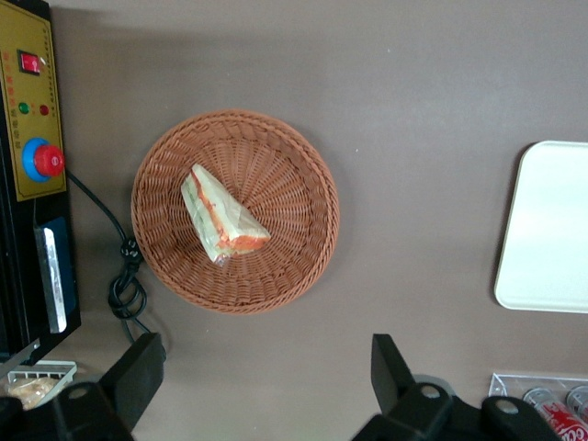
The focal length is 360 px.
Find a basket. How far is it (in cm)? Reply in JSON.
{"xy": [260, 158], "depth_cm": 51.9}
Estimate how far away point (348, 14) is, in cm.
48.6
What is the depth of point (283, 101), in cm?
51.4
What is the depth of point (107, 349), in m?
0.619
